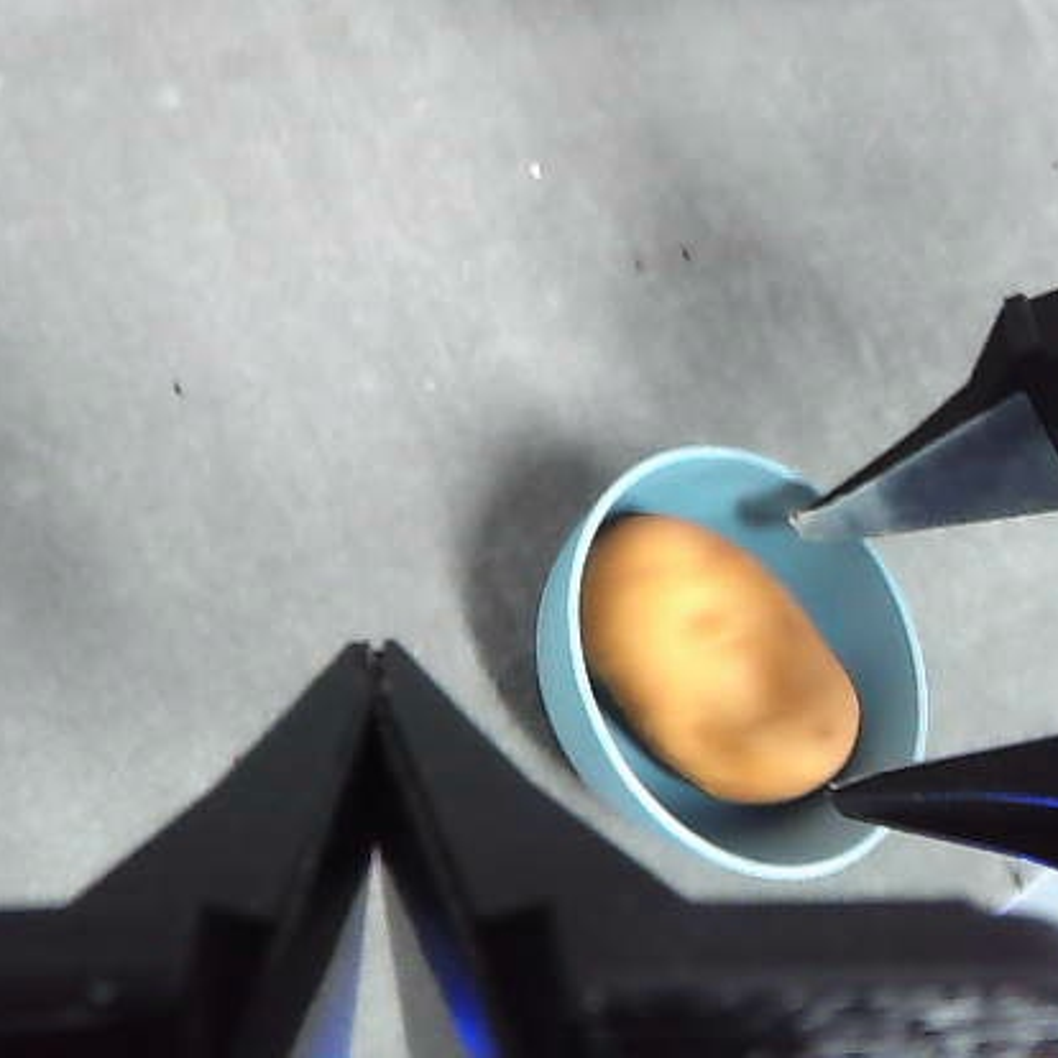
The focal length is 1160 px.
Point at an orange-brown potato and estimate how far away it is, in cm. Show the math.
Pixel: (714, 660)
Endpoints: (636, 734), (783, 587)
Size in pixels = sqrt((783 - 636)^2 + (734 - 587)^2) = 208 px
Real size: about 6.2 cm
Depth = focal length * real size / size in pixels = 1160 * 6.2 / 208 = 34.6 cm
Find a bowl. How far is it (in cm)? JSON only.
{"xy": [737, 494], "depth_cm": 36.5}
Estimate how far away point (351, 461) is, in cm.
36.9
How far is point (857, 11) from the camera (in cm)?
55.4
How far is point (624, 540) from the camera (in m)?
0.350
